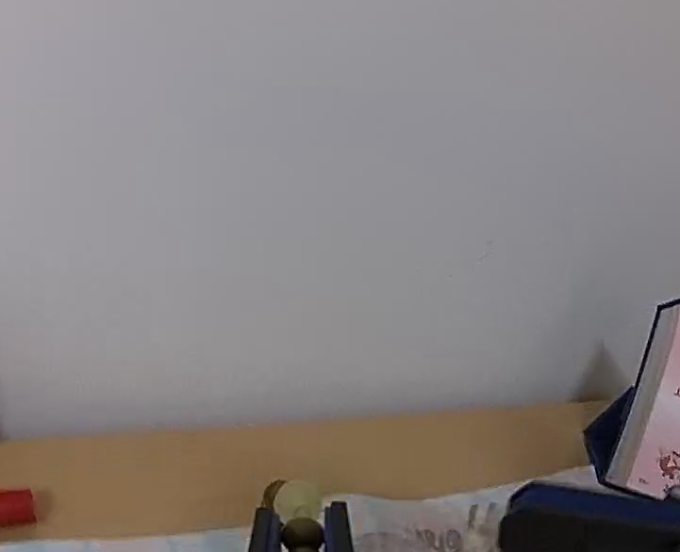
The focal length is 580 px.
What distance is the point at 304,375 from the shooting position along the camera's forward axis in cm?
37.5

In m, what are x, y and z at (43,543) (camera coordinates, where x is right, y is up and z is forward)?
(-0.136, -0.117, 0.218)

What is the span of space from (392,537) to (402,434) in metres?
0.124

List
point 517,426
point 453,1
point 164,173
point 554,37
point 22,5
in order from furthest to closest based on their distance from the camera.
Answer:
point 517,426, point 554,37, point 453,1, point 164,173, point 22,5

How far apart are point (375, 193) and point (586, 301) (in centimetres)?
25.6

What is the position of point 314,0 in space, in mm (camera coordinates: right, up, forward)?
(-11, 142, 272)

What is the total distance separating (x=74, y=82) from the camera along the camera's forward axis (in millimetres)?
235

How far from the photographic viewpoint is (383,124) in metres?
0.323

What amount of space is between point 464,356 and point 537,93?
0.207 m

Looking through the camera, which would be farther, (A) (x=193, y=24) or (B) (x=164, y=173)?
(B) (x=164, y=173)

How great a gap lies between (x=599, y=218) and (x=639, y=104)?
104mm

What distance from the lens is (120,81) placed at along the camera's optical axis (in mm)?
247

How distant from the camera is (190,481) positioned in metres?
0.292

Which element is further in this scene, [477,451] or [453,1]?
[477,451]

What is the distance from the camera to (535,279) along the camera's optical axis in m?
0.442

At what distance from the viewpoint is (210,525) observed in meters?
0.267

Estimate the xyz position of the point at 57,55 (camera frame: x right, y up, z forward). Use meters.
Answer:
(-0.123, 0.105, 0.226)

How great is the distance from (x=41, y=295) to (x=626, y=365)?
1.871 ft

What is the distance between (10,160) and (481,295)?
323mm

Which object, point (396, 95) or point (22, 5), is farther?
point (396, 95)

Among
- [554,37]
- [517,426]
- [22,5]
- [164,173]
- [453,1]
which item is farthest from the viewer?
[517,426]

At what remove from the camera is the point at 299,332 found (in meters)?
0.358

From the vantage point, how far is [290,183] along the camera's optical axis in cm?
31.2
